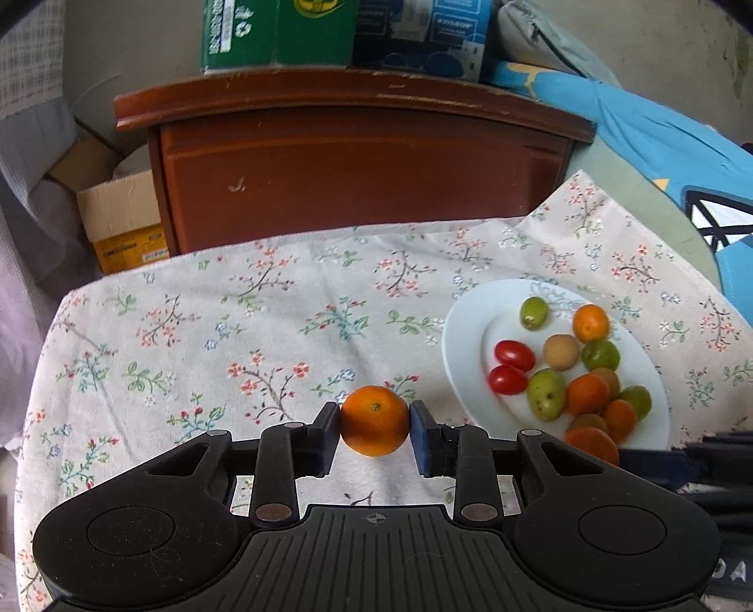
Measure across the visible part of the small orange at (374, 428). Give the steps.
True size ≈ 3.1 cm
Edges: (374, 385), (374, 456)
Size in the image = 456 - 385 = 71 px
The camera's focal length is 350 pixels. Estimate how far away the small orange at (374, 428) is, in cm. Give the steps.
Depth = focal length × true size / size in the image = 350 × 3.1 / 71 = 15.3 cm
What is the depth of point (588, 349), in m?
0.235
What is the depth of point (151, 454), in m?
0.165
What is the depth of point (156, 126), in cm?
20.3
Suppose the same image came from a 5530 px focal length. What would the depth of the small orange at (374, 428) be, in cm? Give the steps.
Depth = focal length × true size / size in the image = 5530 × 3.1 / 71 = 241.5 cm
